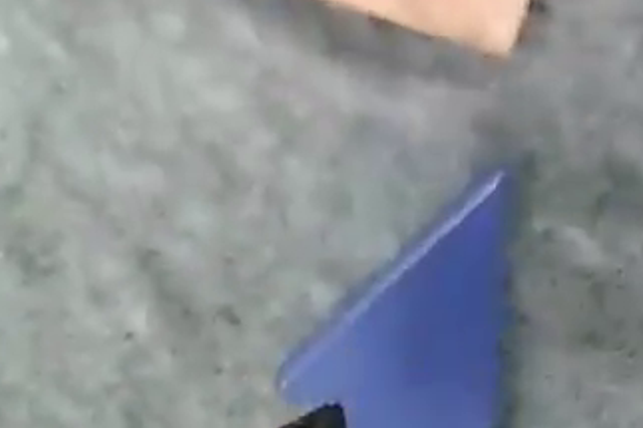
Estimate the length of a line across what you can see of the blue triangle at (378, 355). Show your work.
Real span: about 3.5 cm
Edges: (291, 350), (503, 364)
Span in the image = sqrt((503 - 291)^2 + (364 - 350)^2) = 212 px
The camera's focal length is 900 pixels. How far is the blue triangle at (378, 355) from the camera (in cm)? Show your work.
Depth = focal length * real span / span in the image = 900 * 3.5 / 212 = 14.9 cm
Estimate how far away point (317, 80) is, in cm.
13.4
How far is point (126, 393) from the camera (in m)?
0.152
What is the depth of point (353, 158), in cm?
13.8
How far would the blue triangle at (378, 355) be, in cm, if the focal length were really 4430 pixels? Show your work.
Depth = focal length * real span / span in the image = 4430 * 3.5 / 212 = 73.1 cm
